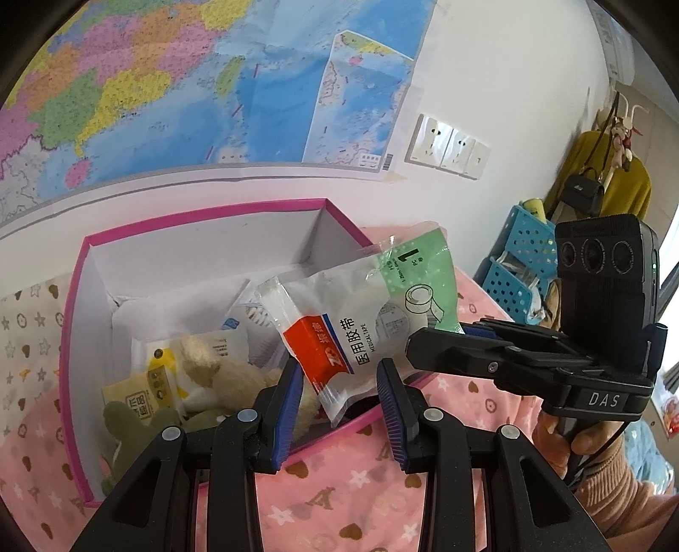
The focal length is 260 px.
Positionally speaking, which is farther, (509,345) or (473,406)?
(473,406)

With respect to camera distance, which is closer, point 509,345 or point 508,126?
point 509,345

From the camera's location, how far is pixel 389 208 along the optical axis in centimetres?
43.0

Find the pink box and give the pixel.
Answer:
(76, 339)

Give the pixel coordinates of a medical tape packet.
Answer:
(360, 326)

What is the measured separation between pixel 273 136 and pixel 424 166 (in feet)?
0.881

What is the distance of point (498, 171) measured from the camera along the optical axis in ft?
1.668

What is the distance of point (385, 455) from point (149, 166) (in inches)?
14.87

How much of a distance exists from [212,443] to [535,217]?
925 mm

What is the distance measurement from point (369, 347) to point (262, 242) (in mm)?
236

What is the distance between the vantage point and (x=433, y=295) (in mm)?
125

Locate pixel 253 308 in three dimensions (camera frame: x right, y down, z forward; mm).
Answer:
(-95, 12, 275)

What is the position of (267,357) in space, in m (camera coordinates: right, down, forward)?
(-0.072, 0.059, 0.248)

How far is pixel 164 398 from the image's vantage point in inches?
6.37

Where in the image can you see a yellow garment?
(632, 190)

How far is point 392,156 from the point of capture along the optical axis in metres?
0.353

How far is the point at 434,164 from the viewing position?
0.399 m

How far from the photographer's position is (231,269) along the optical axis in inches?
12.22

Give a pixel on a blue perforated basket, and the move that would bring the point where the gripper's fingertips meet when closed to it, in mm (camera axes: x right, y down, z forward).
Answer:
[522,263], offset (624, -153, 608)

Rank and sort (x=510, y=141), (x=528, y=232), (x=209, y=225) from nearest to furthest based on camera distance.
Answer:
(x=209, y=225), (x=510, y=141), (x=528, y=232)

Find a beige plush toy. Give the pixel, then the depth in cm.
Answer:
(213, 370), 17.0 cm

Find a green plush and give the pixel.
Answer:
(124, 429)

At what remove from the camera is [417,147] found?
0.356 metres
